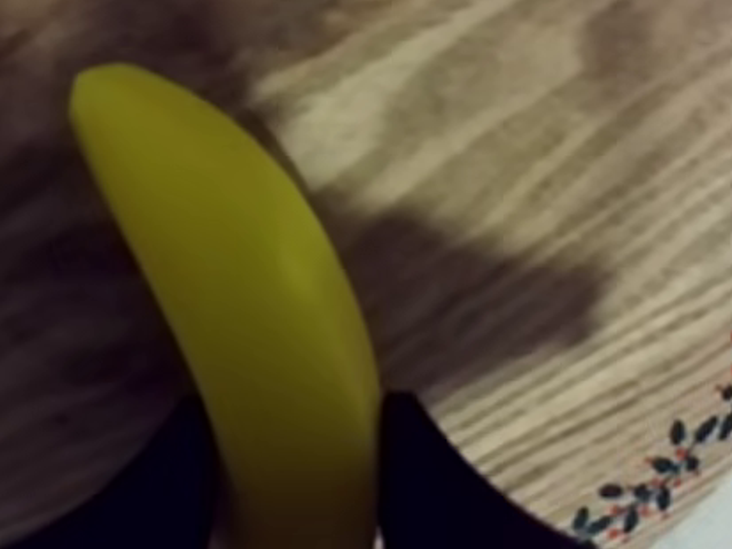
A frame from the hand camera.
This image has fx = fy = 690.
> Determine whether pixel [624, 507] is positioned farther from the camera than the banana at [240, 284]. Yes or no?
yes
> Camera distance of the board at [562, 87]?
125 mm
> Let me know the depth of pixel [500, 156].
127 mm
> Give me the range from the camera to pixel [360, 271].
130 mm
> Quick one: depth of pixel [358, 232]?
127 mm
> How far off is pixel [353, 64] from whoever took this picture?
116 mm
